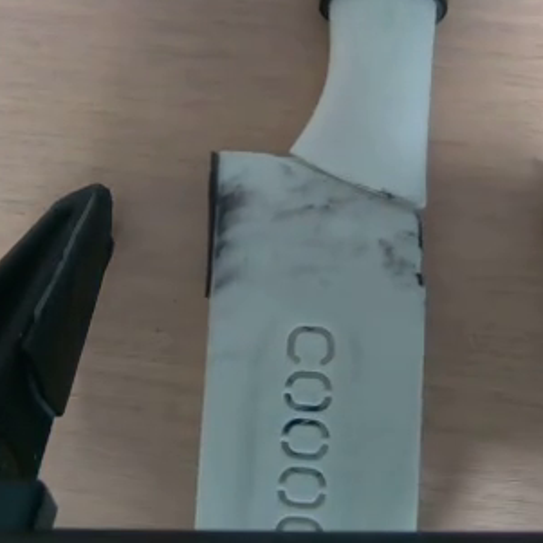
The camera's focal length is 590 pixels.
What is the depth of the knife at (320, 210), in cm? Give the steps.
Actual span ≈ 4.2 cm
Edges: (210, 204), (422, 217)
Span in pixels = √((422 − 210)² + (217 − 204)²) = 212 px
Depth = focal length × actual span / span in pixels = 590 × 4.2 / 212 = 11.7 cm
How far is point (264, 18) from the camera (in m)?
0.145
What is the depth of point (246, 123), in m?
0.138
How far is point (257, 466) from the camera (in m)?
0.105
